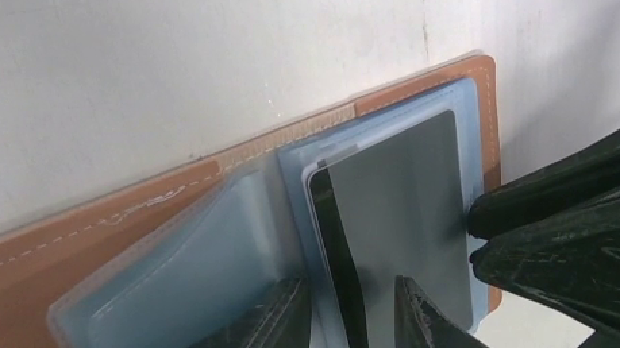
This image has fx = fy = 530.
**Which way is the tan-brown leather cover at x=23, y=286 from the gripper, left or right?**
left

